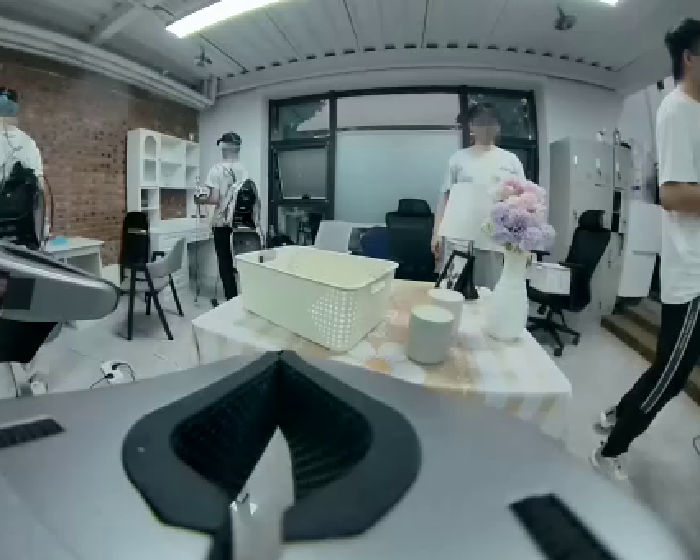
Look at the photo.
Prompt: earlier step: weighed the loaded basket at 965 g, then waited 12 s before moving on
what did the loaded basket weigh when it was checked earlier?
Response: 965 g

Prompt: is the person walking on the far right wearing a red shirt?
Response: no, the shirt is white

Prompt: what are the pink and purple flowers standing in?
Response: a white vase

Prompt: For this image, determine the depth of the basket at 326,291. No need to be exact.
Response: 46cm

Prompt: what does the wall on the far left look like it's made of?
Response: it looks like it's made of reddish-brown brick.

